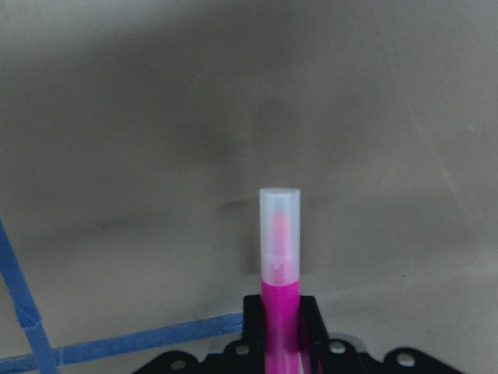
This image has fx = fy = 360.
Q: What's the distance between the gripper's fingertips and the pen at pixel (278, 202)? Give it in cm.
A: 5.5
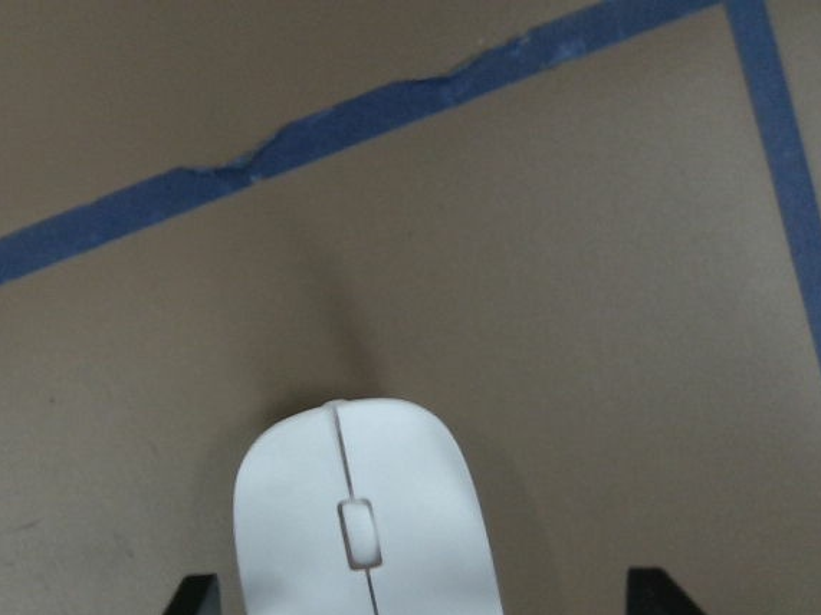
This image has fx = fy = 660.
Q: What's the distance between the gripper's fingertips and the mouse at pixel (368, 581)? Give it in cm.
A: 1.7
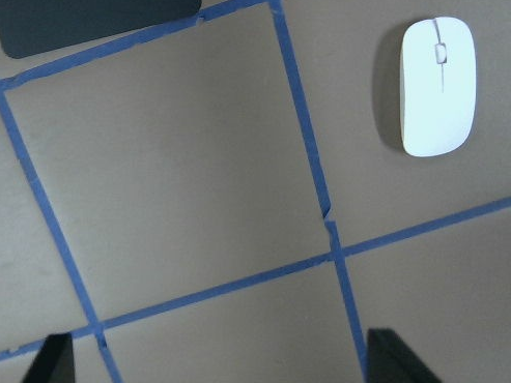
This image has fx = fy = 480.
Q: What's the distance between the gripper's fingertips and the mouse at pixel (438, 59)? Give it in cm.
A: 32.0
